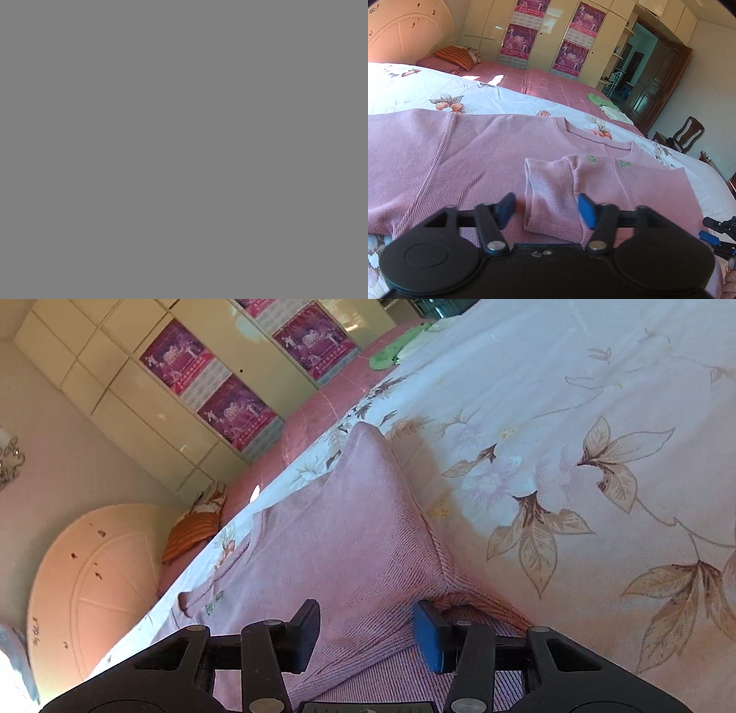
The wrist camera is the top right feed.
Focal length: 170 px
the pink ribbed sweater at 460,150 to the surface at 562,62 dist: 2.33 m.
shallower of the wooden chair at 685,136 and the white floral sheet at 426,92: The white floral sheet.
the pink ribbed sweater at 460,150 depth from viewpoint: 0.18 m.
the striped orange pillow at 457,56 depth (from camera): 1.14 m.
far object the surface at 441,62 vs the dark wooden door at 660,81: The dark wooden door at 660,81.
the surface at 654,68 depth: 2.50 m.
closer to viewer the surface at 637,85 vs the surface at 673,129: The surface at 673,129.
